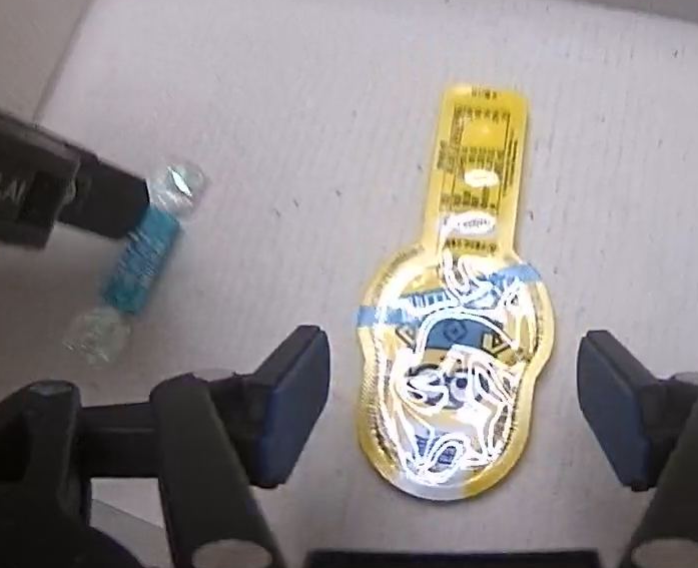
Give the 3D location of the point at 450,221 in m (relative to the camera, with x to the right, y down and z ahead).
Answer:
(0.028, -0.017, 0.209)

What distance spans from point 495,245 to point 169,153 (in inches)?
4.52

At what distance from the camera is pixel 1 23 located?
0.750 ft

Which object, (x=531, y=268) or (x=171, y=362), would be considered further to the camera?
(x=171, y=362)

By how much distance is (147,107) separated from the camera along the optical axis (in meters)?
0.254

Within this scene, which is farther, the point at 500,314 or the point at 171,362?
the point at 171,362

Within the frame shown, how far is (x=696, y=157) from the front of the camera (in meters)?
0.210

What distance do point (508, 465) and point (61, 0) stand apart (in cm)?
22.5

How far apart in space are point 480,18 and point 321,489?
0.159 m

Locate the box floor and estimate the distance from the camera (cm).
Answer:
(291, 111), 24.2 cm

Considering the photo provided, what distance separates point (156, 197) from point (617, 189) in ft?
0.477

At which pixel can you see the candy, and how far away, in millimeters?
[138, 261], 228 millimeters

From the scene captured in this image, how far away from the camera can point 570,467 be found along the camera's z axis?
195 mm

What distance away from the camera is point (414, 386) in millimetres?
198

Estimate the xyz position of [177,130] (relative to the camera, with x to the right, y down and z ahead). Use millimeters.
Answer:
(-59, -51, 248)

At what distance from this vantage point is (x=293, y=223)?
0.756ft

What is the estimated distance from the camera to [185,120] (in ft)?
0.818

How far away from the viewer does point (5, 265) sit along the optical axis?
0.811 ft

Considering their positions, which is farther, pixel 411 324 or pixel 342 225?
pixel 342 225

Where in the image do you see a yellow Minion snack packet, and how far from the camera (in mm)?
(457, 342), 199 mm
